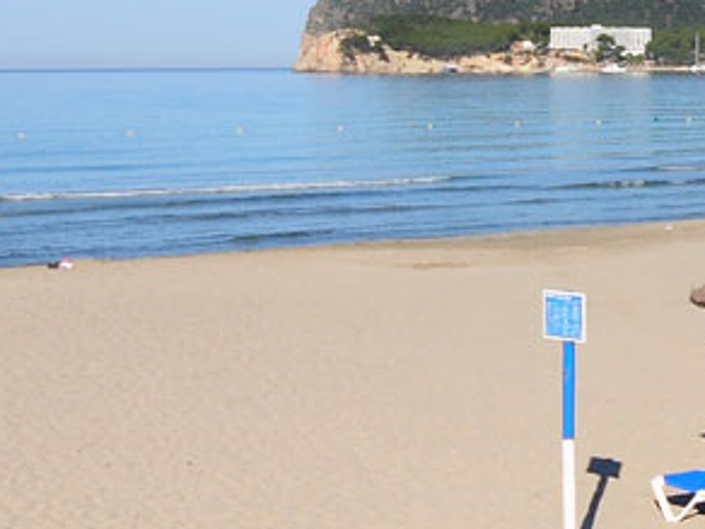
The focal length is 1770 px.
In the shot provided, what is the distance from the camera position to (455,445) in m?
12.2

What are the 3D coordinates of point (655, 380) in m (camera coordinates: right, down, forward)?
(2.51, 0.96, 14.55)

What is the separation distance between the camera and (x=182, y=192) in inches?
1624

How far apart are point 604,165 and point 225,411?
120 feet

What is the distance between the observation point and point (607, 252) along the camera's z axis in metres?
25.9

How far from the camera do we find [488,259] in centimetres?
2506

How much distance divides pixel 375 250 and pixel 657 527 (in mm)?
17307

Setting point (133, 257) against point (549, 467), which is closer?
point (549, 467)

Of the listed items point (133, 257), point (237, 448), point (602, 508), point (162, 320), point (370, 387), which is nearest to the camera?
point (602, 508)

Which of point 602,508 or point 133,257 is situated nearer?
point 602,508

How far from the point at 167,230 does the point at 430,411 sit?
19.2 m

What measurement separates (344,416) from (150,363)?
3.11m

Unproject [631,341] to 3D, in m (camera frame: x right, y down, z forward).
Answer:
(2.64, 0.73, 16.65)

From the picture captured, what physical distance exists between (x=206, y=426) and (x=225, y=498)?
220 cm

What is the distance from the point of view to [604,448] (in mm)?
12008

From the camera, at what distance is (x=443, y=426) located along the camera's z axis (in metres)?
12.9

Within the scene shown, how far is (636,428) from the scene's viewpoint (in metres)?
12.7

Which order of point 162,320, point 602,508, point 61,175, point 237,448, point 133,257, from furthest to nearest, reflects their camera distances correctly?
point 61,175 → point 133,257 → point 162,320 → point 237,448 → point 602,508

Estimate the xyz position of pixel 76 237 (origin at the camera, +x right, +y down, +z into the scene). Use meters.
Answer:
(-4.74, -0.46, 30.83)

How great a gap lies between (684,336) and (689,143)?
149ft

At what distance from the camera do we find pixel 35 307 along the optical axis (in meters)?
19.9

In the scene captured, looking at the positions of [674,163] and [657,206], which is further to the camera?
[674,163]

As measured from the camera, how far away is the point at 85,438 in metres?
12.8
